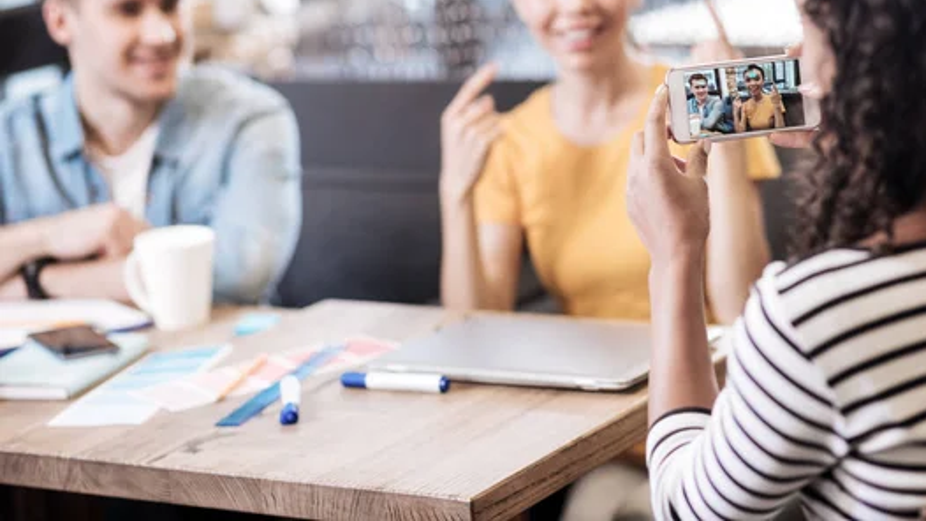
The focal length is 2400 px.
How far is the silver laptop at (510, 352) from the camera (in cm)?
290.8
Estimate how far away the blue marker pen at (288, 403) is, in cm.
281.3
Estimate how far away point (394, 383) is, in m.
2.84
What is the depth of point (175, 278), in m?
3.20
